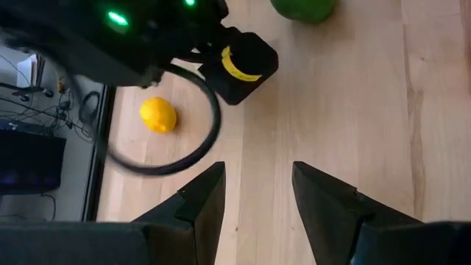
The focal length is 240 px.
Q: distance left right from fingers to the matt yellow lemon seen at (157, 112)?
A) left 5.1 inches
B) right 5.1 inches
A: A
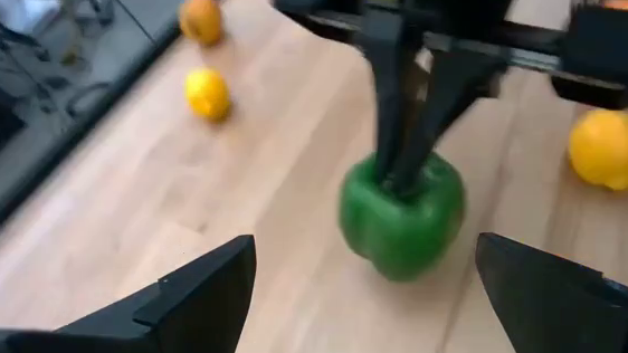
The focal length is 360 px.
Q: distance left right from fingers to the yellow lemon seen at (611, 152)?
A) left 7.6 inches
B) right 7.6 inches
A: B
